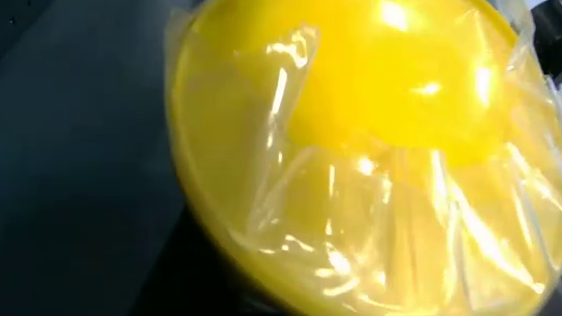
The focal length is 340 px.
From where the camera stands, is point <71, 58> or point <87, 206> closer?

point <87, 206>

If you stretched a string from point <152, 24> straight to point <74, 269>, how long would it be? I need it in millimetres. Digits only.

231

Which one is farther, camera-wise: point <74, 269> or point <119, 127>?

point <119, 127>

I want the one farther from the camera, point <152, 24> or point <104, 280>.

point <152, 24>

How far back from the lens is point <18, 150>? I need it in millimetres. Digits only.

242

